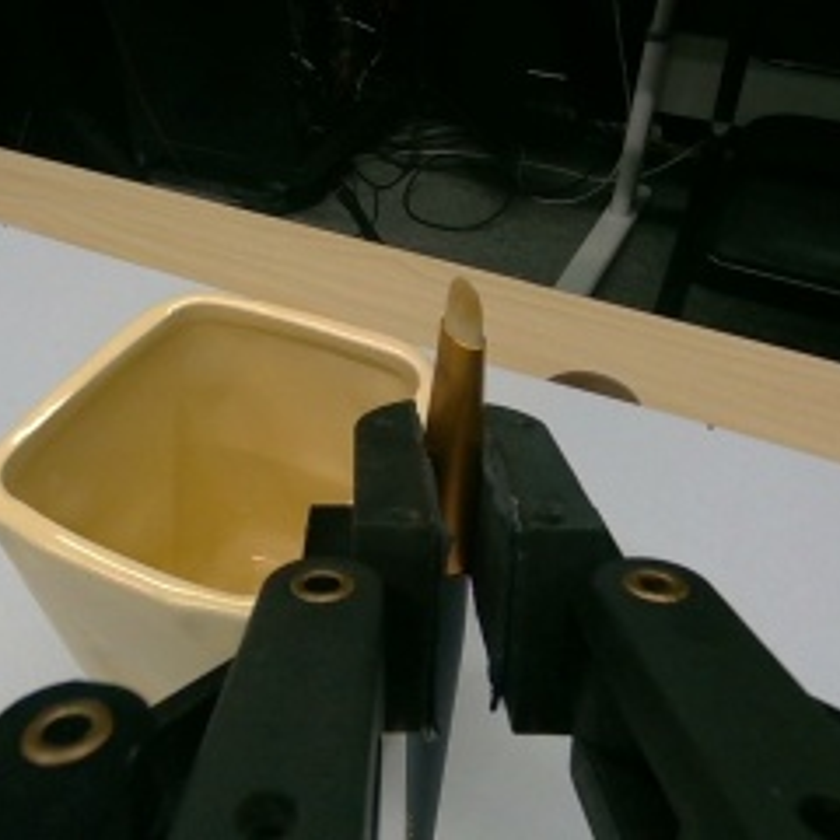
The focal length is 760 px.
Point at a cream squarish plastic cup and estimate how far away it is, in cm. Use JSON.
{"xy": [152, 481], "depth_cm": 21.1}
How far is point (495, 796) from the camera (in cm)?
21.3
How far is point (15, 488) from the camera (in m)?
0.161
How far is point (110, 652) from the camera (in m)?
0.169
